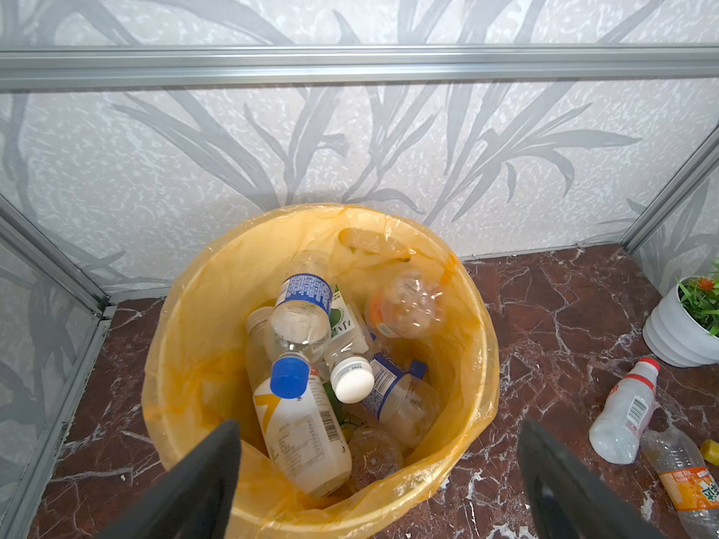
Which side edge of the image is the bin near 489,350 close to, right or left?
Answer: Right.
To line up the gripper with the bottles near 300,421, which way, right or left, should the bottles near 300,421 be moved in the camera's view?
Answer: Right.
